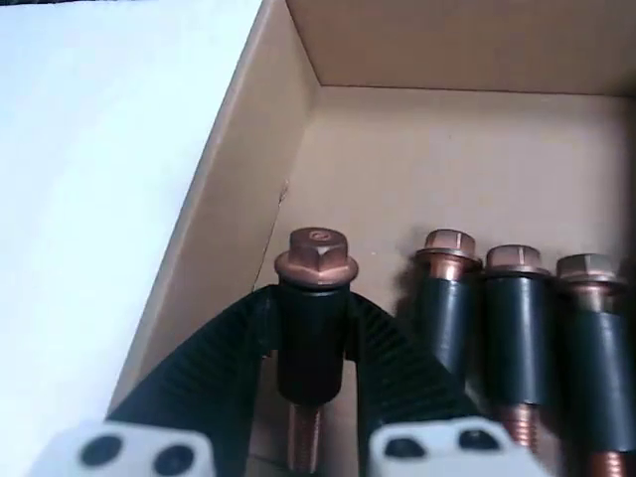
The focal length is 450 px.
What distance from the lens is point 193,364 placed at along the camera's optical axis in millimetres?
100

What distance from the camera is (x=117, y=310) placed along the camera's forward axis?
181 millimetres

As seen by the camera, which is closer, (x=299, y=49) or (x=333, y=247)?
(x=333, y=247)

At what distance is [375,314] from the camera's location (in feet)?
0.403

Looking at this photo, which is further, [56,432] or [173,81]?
[173,81]

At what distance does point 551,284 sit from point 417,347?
50 mm

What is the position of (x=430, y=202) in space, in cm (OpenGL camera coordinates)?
(3.8, 1.4, -16.6)

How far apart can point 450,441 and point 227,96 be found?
124 mm

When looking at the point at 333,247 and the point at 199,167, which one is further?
the point at 199,167

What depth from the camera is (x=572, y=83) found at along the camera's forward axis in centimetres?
16.4

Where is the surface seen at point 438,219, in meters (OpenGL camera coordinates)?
(0.040, 0.007, -0.163)

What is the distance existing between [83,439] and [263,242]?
108 mm

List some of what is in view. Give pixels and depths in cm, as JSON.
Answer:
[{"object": "cardboard box", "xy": [224, 209], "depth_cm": 15.2}]

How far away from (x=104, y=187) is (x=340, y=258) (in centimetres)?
14.5

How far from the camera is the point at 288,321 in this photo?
123 millimetres

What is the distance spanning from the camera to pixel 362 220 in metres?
0.170

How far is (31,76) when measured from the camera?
0.876 feet

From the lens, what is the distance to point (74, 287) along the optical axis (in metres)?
0.191
